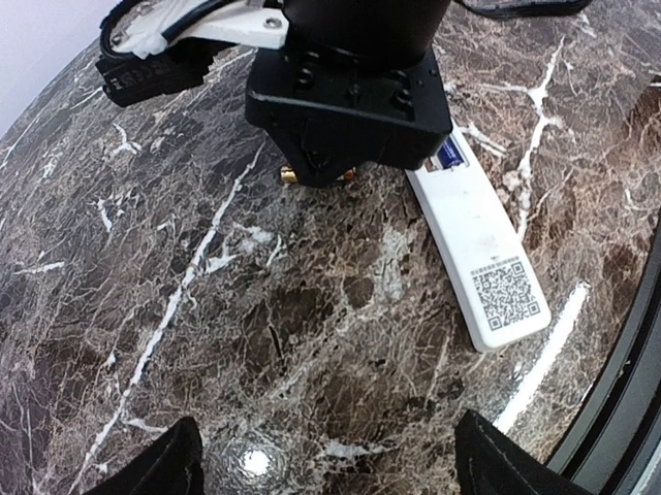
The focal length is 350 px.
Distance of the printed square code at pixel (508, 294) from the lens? about 13.9 centimeters
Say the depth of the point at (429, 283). about 17.0 centimeters
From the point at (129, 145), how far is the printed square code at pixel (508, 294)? about 29.8 centimeters
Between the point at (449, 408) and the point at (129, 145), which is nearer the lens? the point at (449, 408)
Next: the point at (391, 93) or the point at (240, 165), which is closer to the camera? the point at (391, 93)
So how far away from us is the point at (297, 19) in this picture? about 9.8 centimeters
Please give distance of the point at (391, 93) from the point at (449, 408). about 13.5 centimeters
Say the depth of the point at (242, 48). about 28.7 centimeters
